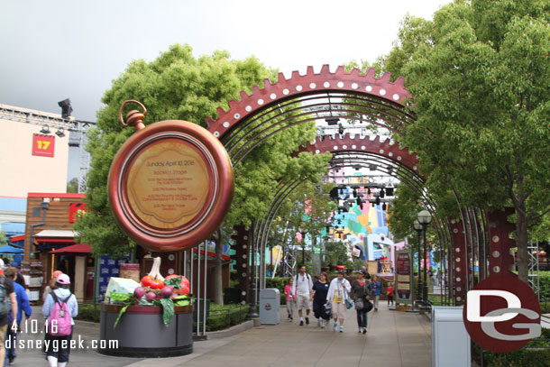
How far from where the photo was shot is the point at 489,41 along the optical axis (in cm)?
1111

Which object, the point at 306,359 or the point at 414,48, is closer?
the point at 306,359

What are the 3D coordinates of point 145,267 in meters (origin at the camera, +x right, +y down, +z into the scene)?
(-5.32, 3.45, 26.27)

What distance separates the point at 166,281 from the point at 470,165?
6.77 m

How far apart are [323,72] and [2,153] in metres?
60.1

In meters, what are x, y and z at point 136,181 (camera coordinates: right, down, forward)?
(-2.82, -0.04, 13.05)

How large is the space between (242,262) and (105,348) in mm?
11296

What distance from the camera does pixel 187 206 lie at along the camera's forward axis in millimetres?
12430

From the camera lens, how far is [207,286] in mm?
33844

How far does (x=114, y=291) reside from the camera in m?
13.3

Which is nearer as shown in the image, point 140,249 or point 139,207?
point 139,207

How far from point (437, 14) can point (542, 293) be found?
19.5 meters

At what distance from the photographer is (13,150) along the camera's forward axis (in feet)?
225

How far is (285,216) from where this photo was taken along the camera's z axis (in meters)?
37.6

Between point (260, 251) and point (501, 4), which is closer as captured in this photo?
point (501, 4)

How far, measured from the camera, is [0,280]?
9.70 meters

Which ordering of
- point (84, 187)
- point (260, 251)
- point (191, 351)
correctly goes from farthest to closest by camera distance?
point (84, 187), point (260, 251), point (191, 351)

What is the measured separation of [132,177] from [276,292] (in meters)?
9.43

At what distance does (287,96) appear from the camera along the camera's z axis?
15.7m

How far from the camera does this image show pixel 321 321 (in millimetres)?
21250

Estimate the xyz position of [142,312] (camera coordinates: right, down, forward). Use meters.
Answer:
(-2.69, 2.61, 12.95)

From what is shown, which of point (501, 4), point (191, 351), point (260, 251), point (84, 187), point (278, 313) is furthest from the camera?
point (84, 187)

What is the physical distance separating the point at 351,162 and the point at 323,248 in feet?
102
